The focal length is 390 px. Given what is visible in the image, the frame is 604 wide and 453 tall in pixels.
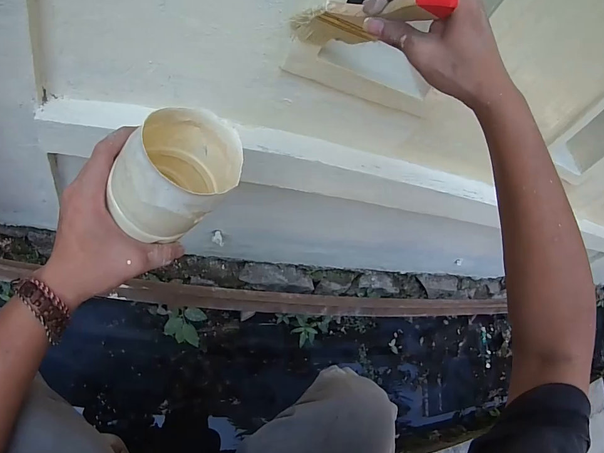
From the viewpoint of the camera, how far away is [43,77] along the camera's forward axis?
1.152 feet

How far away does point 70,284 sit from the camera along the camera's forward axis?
24.7 cm

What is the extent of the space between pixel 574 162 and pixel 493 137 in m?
0.547

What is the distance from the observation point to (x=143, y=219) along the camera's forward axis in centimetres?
25.8

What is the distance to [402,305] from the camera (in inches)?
32.54

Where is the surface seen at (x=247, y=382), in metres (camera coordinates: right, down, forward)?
(-0.135, 0.418, 0.968)

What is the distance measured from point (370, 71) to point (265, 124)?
0.516ft

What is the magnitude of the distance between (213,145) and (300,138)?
215 mm

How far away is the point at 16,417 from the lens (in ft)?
0.674

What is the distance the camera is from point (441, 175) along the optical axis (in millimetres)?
586

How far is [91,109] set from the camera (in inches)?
15.61

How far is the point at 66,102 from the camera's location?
1.264ft

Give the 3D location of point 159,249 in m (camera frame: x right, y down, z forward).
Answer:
(-0.113, 0.019, 0.292)

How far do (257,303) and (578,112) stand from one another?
0.649m

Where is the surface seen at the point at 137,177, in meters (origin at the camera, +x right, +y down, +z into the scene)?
(-0.107, -0.032, 0.234)

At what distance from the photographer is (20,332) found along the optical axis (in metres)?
0.212
